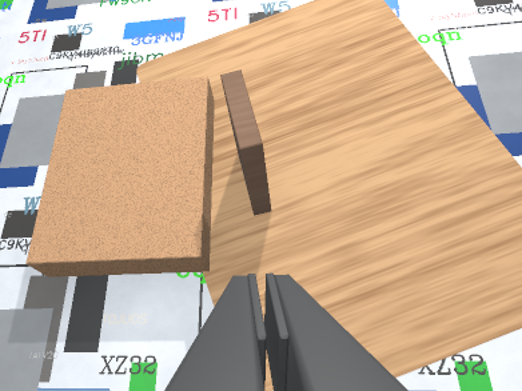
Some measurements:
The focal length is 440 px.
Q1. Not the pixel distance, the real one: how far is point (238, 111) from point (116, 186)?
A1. 0.146 m

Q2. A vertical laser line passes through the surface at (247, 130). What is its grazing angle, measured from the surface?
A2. 90°

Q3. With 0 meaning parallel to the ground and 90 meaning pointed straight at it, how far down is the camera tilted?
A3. 62°

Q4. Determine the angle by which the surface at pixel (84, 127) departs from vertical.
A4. 90°

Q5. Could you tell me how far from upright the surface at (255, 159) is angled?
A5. 0°

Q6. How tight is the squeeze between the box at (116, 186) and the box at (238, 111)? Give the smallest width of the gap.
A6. 0.026 m

